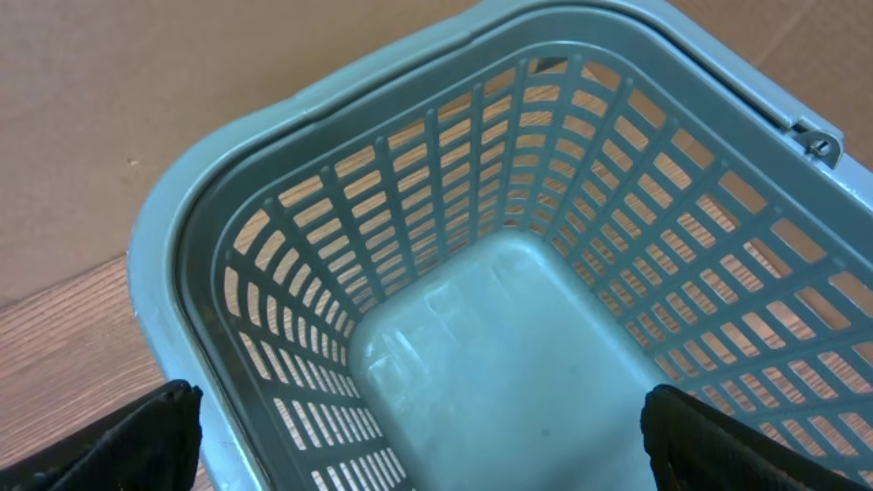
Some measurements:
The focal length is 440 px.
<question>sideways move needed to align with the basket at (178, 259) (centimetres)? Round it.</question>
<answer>Estimate: 11 cm left.</answer>
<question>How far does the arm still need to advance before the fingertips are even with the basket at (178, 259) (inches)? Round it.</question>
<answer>4 in or so.</answer>
